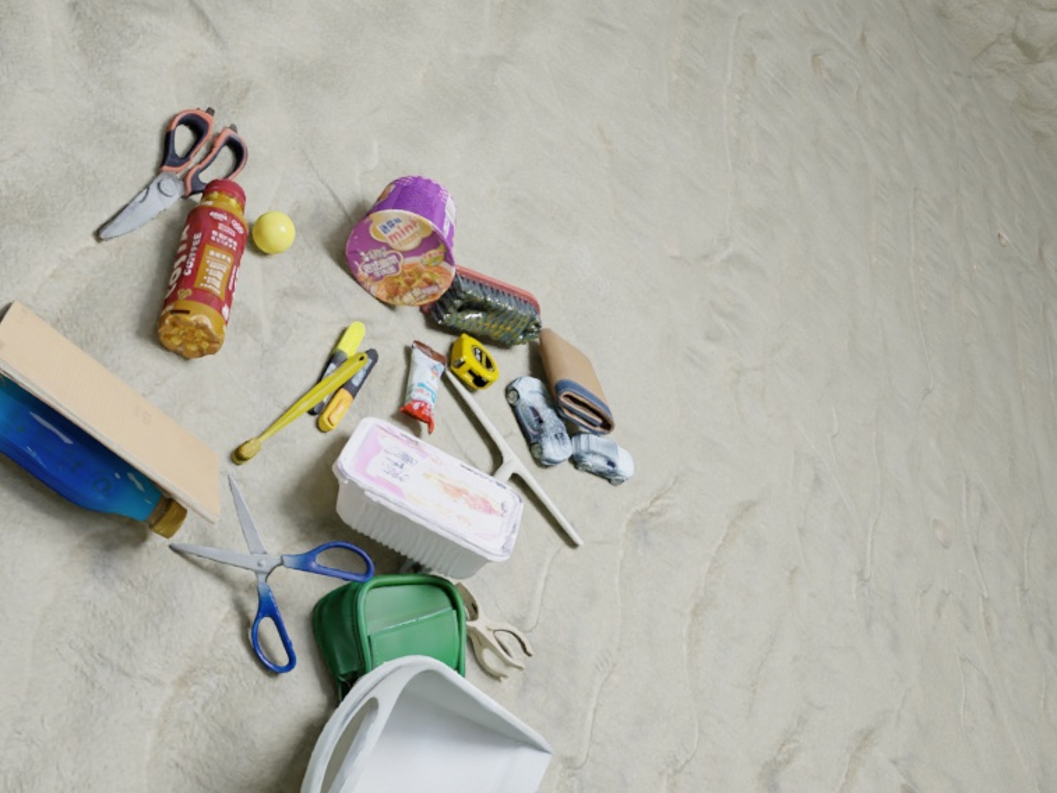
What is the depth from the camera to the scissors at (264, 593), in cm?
106.4
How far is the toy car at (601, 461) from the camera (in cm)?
143.6
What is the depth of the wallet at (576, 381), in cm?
142.2
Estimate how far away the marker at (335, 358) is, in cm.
123.3
